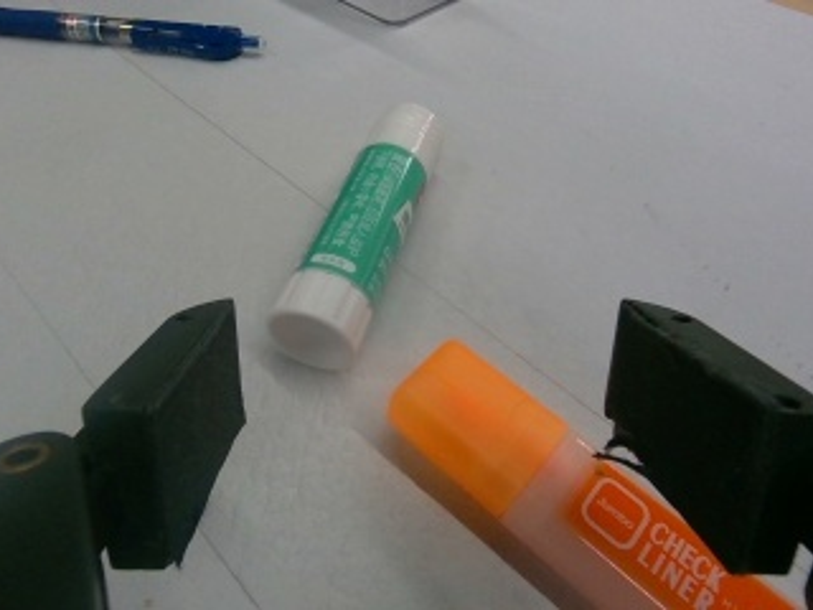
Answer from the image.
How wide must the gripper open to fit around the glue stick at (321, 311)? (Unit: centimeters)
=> 2.1 cm
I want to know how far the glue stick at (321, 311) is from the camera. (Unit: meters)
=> 0.137 m
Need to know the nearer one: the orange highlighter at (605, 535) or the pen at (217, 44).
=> The orange highlighter
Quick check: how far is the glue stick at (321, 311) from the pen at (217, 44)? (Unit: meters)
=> 0.174 m
